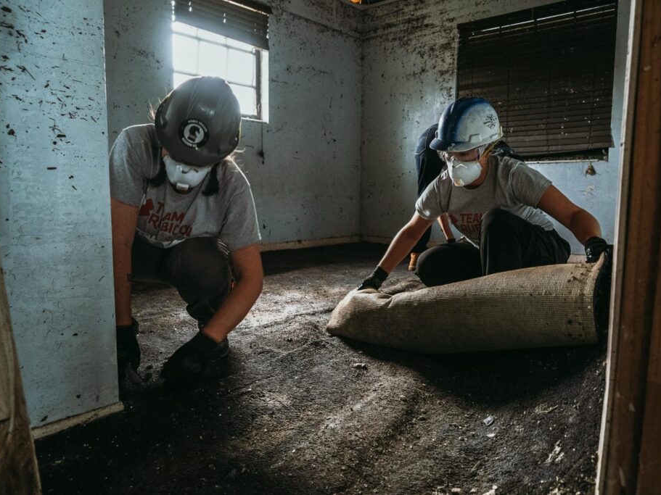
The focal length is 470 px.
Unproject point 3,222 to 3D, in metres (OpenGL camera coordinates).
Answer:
(-0.69, 0.05, -0.99)

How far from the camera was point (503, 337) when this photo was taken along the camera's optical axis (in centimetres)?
145

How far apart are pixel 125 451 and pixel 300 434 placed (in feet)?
1.40

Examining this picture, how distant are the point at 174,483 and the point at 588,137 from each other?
4.13 m

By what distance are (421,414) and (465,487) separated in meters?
0.33

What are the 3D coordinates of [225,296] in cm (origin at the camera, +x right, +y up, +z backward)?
(-38, -18, -170)

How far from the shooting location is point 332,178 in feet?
17.2

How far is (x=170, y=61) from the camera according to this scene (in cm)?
375

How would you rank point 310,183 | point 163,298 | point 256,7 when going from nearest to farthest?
point 163,298
point 256,7
point 310,183

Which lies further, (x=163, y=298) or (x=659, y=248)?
(x=163, y=298)

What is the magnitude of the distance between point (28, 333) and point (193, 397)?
50 centimetres

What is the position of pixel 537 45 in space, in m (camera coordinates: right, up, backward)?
(1.85, 1.81, -4.15)

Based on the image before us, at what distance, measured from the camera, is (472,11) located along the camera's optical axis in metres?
4.49

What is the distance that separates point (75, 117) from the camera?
1.07 m

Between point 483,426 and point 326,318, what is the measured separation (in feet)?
3.56

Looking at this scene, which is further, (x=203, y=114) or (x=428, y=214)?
(x=428, y=214)

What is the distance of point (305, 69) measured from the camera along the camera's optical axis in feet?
15.8

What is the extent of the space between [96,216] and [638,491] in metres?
1.20

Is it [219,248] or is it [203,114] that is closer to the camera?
[203,114]

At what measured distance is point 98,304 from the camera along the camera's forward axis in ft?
3.87

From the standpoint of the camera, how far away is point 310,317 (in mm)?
2272

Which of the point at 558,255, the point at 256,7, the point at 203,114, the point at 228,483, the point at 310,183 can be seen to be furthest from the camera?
the point at 310,183

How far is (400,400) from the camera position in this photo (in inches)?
55.4
